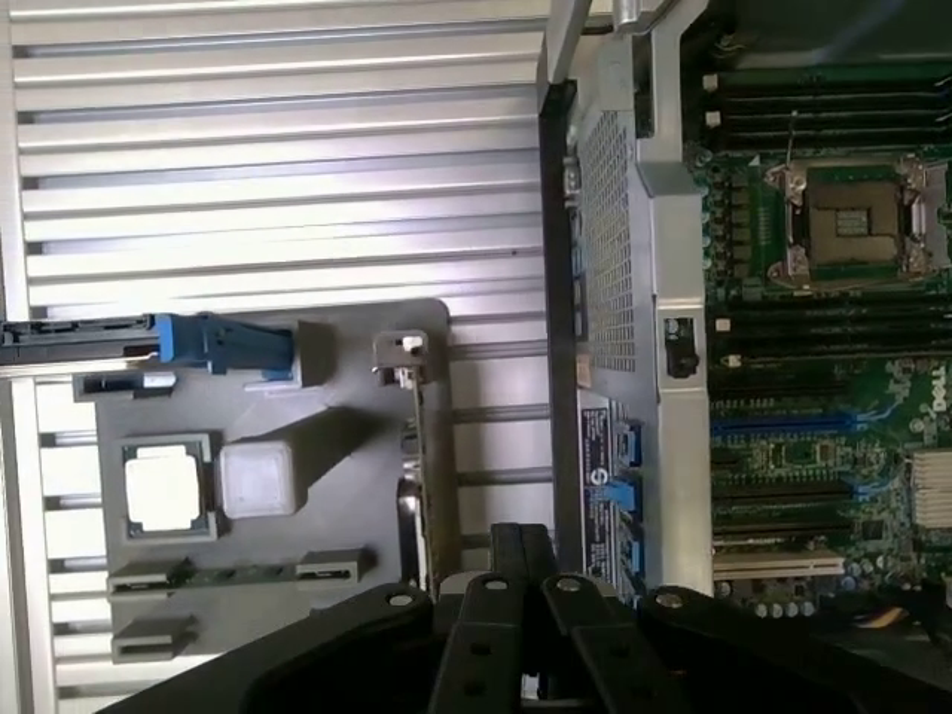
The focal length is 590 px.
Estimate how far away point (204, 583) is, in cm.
33.7
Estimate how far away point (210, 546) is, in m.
0.36
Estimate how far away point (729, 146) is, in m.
0.34
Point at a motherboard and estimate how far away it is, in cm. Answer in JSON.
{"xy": [821, 164], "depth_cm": 33.6}
